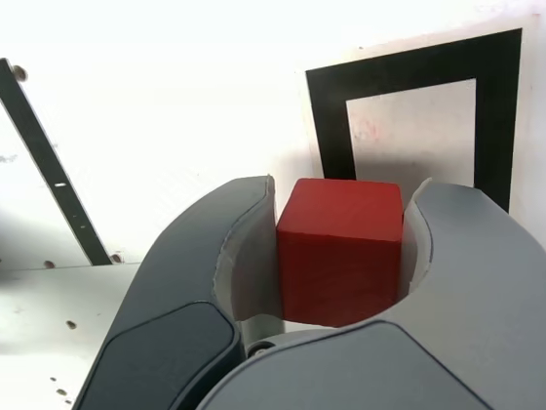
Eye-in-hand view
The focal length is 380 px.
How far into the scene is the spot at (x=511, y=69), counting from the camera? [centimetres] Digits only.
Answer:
17.5
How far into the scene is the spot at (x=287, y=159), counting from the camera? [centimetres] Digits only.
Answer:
21.8
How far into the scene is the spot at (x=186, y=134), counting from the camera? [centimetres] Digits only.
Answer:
22.3
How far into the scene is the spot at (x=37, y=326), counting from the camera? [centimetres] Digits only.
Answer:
34.4
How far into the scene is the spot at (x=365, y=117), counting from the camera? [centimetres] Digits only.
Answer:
19.8
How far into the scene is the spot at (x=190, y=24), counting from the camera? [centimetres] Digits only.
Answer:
19.4
